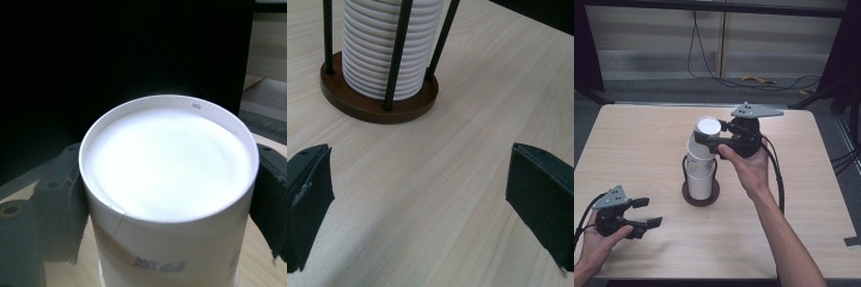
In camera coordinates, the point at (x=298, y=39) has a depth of twenty-six centimetres.
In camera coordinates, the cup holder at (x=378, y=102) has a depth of twenty-one centimetres.
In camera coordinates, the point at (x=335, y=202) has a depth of fifteen centimetres.
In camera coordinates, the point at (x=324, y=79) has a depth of twenty-one centimetres.
